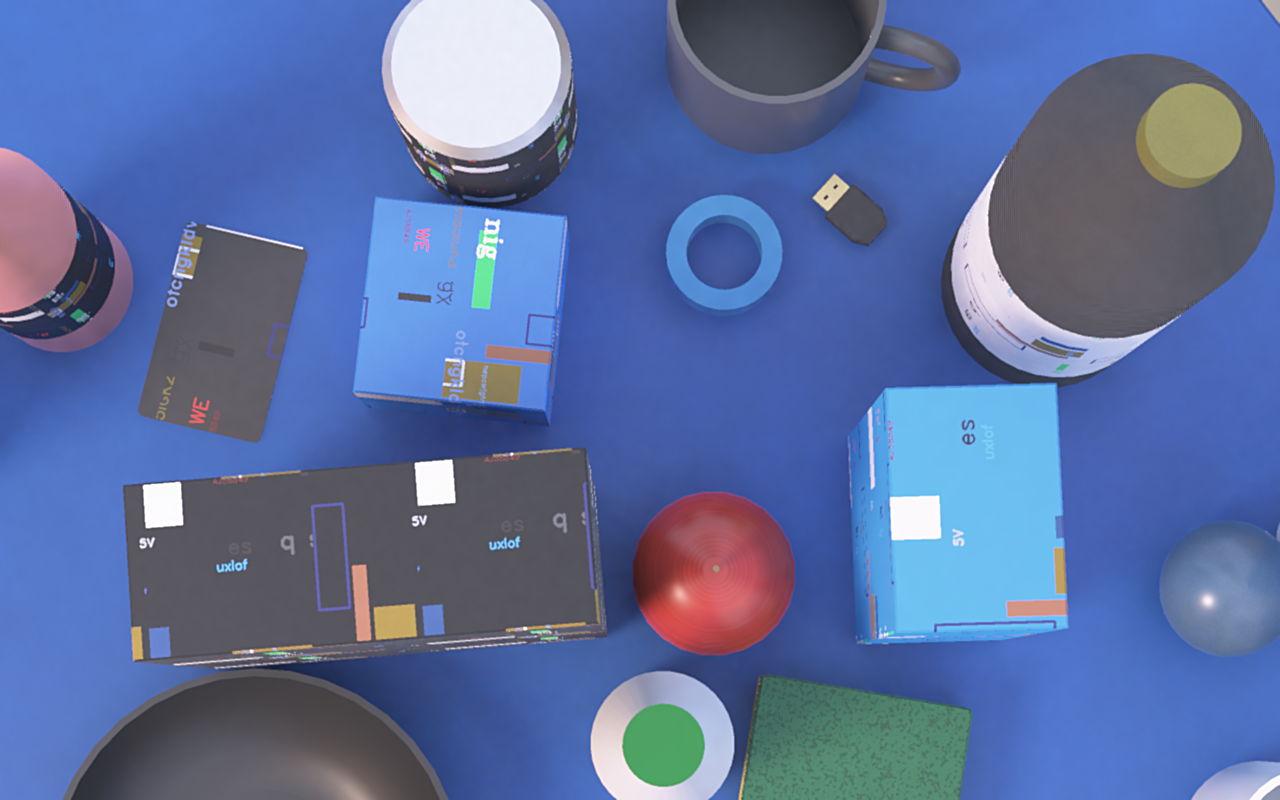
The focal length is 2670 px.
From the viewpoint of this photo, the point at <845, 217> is 44.7 inches away.
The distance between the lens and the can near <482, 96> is 40.8 inches.
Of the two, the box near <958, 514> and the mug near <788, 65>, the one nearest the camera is the box.
